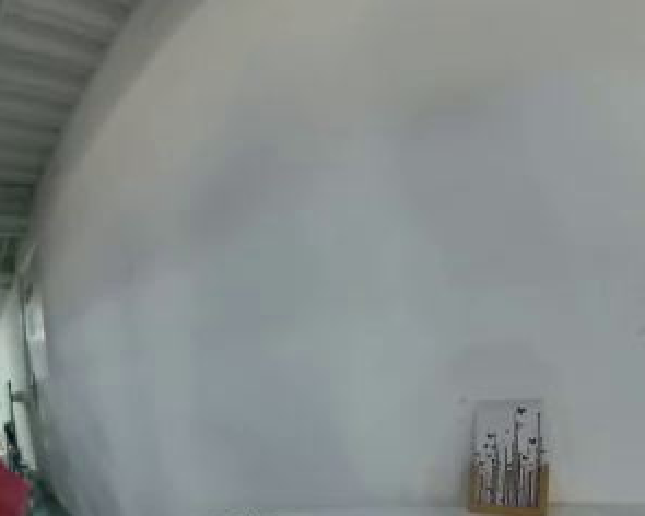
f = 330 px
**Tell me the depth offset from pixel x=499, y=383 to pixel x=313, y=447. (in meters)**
0.118

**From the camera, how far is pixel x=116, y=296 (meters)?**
1.000

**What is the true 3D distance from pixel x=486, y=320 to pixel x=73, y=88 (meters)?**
2.152

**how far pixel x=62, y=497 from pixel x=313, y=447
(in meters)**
2.399

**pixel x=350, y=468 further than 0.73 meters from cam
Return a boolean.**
False

